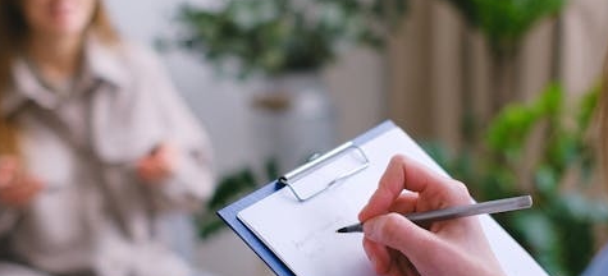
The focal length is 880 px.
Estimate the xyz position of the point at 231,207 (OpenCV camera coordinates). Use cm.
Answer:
(-6, 6, 78)

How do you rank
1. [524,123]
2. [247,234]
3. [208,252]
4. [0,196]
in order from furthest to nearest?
[208,252], [524,123], [0,196], [247,234]

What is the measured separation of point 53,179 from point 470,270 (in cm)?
112

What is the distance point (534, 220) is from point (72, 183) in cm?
94

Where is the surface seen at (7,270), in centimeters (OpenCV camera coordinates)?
(-56, 25, 168)

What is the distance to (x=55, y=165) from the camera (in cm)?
171

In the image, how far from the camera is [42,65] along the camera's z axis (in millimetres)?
1736

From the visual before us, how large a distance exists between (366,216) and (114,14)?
1583 mm

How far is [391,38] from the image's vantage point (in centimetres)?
286

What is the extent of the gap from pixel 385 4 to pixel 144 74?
2.90 ft

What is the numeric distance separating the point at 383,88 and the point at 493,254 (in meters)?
2.12

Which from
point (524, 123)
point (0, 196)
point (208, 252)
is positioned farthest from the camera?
point (208, 252)

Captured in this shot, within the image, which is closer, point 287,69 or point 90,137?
point 90,137

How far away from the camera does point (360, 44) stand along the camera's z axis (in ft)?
7.35

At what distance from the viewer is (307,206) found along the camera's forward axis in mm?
836

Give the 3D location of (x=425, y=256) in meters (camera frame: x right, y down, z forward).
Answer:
(0.11, 0.10, 0.77)

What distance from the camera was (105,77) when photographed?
1719 mm

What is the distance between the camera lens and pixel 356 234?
86 centimetres

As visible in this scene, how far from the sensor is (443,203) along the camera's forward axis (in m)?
0.85

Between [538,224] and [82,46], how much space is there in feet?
3.26

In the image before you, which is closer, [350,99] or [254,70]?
[254,70]

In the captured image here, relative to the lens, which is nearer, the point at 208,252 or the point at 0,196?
the point at 0,196

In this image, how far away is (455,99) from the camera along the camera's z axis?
8.94ft
